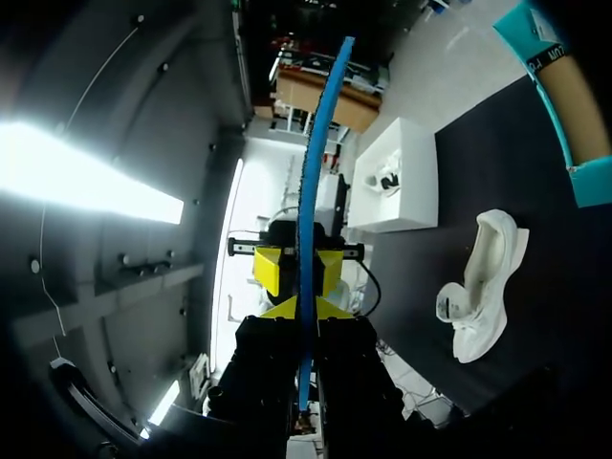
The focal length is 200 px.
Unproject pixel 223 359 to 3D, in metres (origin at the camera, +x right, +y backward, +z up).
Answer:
(-2.300, -4.310, -3.652)

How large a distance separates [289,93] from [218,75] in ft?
4.882

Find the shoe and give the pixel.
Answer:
[478, 287]

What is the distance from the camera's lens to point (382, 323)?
634mm

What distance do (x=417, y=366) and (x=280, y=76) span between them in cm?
361.3

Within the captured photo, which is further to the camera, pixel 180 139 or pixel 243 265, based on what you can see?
pixel 243 265

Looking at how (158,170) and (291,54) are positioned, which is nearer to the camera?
(291,54)

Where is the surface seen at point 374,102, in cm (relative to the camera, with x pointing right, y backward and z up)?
(111.3, -280.0, 204.2)

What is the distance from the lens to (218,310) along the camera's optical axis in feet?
14.439

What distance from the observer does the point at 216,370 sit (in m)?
4.243

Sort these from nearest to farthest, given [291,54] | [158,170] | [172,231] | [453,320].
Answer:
[453,320]
[291,54]
[158,170]
[172,231]

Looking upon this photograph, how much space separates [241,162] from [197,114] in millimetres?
1760

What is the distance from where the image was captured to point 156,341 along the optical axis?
9.131 ft

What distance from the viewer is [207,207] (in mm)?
4600

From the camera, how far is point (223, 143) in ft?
15.312

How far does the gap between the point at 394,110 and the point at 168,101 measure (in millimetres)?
3441

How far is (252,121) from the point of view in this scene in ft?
15.754

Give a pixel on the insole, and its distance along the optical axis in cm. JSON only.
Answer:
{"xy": [308, 220], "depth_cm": 8.8}

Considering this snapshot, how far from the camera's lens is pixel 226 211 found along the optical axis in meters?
4.635
